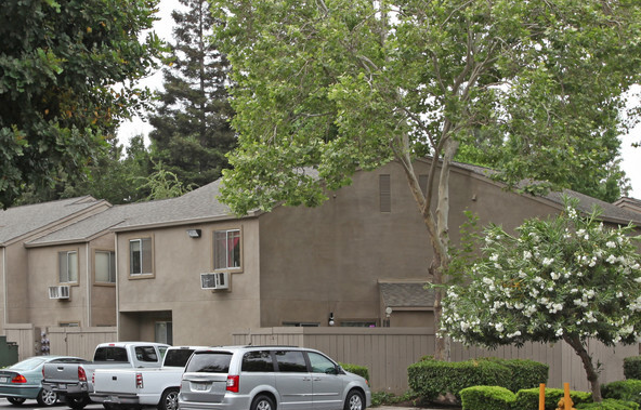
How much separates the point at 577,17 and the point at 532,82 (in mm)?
2006

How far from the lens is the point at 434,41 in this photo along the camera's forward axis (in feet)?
82.8

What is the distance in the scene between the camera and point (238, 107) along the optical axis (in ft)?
94.0

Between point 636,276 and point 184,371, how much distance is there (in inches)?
384

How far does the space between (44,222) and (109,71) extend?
117 feet

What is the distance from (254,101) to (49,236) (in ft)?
62.7

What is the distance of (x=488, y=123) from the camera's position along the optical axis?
87.9 ft

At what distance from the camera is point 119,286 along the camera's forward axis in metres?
37.2

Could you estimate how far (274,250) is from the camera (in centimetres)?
3231

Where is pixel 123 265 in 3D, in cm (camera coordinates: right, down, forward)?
(-727, 225, 3717)

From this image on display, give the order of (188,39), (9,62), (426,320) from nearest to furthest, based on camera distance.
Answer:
(9,62) → (426,320) → (188,39)

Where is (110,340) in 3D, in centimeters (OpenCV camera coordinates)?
(-784, 506, 3743)

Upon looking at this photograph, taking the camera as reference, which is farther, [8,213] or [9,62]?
[8,213]

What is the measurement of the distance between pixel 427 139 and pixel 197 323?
10740 millimetres

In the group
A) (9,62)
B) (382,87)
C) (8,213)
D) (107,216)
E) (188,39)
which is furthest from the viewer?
(188,39)

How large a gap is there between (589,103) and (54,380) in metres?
15.9

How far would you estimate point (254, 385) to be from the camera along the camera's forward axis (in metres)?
21.6

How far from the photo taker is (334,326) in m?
32.9

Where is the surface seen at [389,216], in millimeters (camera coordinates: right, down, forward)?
(2347, 423, 34808)

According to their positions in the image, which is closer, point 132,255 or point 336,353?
point 336,353

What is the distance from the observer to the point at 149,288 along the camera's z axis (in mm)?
36094

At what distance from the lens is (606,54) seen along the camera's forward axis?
2615cm

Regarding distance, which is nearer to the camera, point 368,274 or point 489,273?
point 489,273
